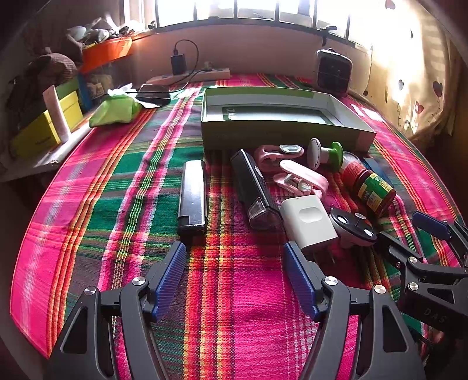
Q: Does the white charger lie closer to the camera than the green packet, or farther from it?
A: closer
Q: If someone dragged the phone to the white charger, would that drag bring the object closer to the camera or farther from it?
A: closer
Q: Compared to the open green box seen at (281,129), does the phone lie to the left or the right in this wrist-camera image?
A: left
